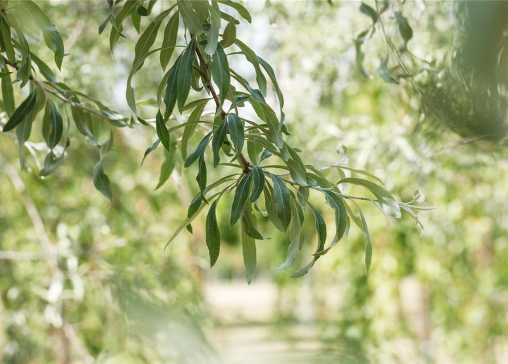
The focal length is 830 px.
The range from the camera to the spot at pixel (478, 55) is 53.4 cm.
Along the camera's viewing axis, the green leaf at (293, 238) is 86.0 cm out.
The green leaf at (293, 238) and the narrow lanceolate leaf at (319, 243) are 4.5 cm apart.
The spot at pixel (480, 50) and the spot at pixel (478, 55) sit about 0.4 cm from each other.
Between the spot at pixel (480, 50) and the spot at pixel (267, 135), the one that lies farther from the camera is the spot at pixel (267, 135).
